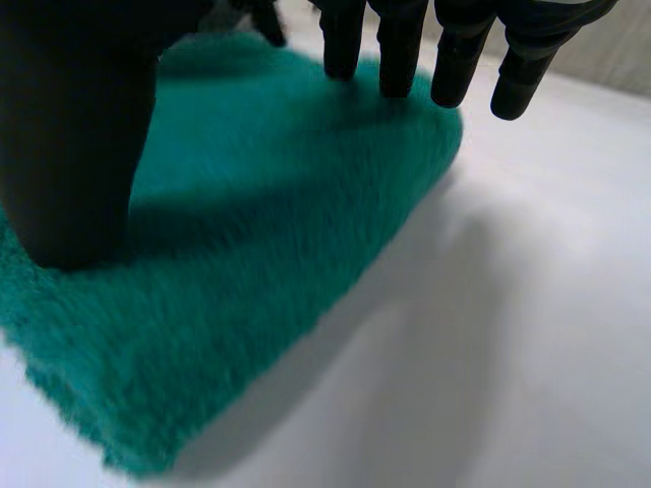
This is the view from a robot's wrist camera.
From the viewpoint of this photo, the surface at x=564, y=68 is 21.8 in away.
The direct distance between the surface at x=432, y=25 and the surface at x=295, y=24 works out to 9.5 in.
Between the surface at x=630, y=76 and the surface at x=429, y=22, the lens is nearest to the surface at x=630, y=76.
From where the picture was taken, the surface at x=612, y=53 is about 20.0 in away.
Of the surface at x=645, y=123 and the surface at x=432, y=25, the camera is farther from the surface at x=432, y=25.
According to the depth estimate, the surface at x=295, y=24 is 28.3 in from the camera.
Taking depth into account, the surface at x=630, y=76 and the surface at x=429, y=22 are 12.2 in apart.
